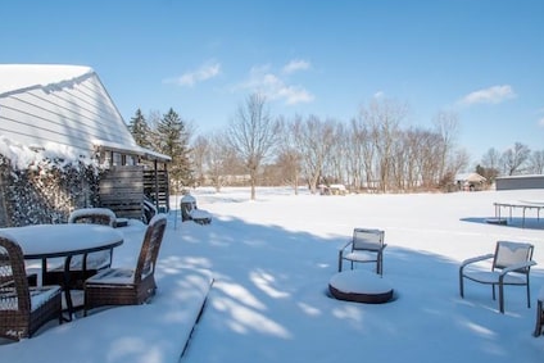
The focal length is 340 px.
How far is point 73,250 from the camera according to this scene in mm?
3254

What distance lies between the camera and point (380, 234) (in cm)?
618

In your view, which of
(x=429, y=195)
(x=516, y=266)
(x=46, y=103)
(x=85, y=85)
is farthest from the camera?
(x=429, y=195)

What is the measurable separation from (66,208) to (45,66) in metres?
7.27

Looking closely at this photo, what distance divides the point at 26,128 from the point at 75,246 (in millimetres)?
6666

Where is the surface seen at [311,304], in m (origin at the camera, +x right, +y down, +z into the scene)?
(0.53, 1.62, 4.58)

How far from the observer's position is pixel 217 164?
1672 inches

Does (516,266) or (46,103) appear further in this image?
(46,103)

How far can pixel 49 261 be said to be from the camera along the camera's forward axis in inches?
228

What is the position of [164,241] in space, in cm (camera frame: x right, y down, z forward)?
(-273, 154, 901)

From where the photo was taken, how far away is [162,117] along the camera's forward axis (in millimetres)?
31834

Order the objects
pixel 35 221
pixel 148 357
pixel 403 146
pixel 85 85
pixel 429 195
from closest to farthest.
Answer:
1. pixel 148 357
2. pixel 35 221
3. pixel 85 85
4. pixel 429 195
5. pixel 403 146

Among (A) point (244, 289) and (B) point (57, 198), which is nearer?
(A) point (244, 289)

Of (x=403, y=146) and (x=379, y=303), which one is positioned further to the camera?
(x=403, y=146)

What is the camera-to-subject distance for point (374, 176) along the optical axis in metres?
42.9

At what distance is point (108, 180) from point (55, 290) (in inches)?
328

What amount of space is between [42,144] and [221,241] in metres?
5.08

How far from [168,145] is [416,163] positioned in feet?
94.8

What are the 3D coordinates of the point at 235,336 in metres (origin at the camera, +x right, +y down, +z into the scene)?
(-0.37, 1.61, 3.64)

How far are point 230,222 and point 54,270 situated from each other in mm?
9178

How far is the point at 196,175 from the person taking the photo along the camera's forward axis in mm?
42226

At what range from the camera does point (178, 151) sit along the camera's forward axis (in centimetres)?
3019

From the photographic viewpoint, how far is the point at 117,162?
13.8 m
